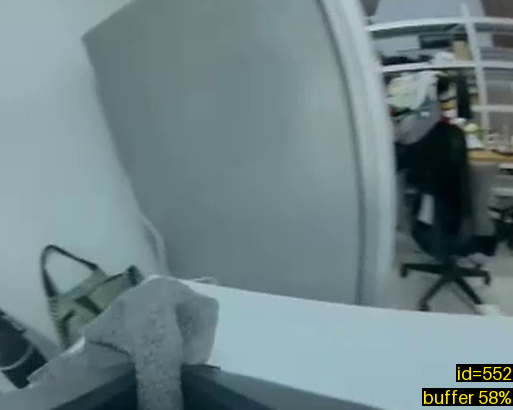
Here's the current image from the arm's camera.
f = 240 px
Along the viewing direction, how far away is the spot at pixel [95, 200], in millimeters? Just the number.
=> 547
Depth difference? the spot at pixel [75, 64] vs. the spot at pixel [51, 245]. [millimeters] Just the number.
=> 104
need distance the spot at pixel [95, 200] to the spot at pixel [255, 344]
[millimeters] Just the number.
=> 564
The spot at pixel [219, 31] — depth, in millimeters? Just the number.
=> 422
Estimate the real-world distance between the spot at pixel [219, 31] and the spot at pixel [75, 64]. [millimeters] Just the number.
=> 433
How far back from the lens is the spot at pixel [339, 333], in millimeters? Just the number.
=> 202
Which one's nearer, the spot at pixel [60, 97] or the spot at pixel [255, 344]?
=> spot at pixel [255, 344]
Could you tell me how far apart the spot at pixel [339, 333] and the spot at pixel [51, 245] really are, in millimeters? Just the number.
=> 572
